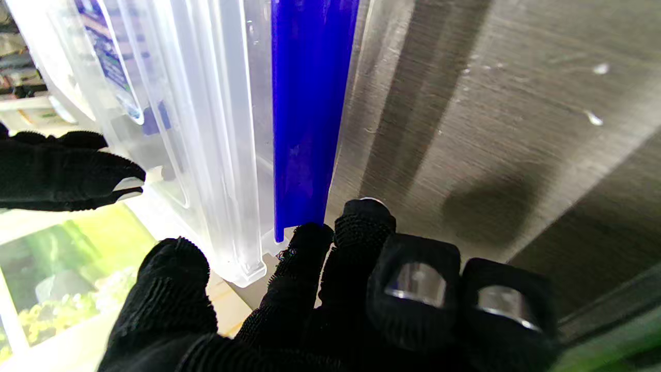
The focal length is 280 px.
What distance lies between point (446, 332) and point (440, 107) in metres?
0.075

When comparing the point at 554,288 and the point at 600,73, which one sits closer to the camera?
the point at 600,73

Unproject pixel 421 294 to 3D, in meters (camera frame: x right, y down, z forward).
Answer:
(0.028, 0.028, 0.081)

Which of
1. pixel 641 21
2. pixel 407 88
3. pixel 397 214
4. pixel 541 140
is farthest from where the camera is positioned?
pixel 397 214

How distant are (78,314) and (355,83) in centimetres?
41.3

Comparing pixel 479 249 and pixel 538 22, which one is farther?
pixel 479 249

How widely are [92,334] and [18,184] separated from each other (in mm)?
323

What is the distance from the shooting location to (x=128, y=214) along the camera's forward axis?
46.6 centimetres

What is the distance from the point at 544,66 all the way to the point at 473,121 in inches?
0.94

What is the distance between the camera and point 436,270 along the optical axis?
0.086m

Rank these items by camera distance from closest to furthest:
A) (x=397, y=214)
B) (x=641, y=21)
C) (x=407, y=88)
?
1. (x=641, y=21)
2. (x=407, y=88)
3. (x=397, y=214)

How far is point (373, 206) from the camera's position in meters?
0.130

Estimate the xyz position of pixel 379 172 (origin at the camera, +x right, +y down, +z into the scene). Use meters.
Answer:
(0.027, -0.012, 0.133)

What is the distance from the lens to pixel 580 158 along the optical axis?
0.083 metres

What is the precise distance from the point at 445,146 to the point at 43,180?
14.1cm

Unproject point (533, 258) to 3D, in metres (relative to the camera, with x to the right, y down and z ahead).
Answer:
(0.078, 0.023, 0.105)

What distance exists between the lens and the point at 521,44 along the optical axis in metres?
0.081

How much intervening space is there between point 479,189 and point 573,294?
0.162ft

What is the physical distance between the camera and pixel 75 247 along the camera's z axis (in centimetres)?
39.7

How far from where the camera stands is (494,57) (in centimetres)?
8.6

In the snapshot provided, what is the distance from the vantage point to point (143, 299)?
91mm

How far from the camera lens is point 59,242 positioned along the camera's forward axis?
1.315 ft

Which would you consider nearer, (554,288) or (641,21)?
(641,21)
